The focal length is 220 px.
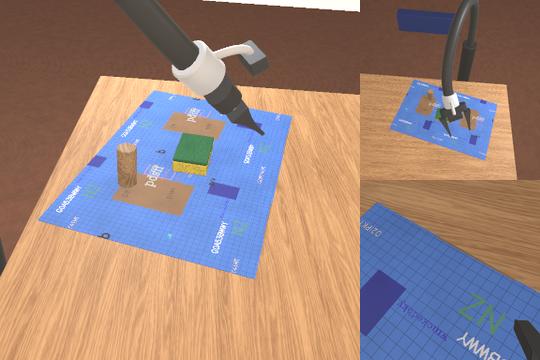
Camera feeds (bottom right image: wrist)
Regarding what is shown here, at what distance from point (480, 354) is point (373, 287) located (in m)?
0.102

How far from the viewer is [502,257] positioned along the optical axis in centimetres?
18.7

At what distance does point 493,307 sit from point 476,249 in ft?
0.178

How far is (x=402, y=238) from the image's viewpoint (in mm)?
208

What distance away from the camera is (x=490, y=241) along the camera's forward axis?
0.195 meters

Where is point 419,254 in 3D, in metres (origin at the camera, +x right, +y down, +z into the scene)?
(-0.027, -0.013, 0.197)

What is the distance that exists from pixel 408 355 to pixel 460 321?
0.145 ft

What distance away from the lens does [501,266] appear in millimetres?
183

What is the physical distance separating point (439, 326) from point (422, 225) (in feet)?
0.322

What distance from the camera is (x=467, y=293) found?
175 millimetres

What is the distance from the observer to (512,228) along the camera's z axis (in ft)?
0.651

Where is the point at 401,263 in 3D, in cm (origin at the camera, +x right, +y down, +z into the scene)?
(-4.3, -0.6, 19.6)

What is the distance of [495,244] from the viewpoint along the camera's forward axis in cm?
19.3

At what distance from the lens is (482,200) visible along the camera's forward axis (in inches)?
8.58

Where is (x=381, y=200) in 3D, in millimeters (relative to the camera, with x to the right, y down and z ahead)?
(-72, -74, 236)

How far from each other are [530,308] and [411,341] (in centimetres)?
9.0

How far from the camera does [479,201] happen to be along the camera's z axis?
21.8 cm
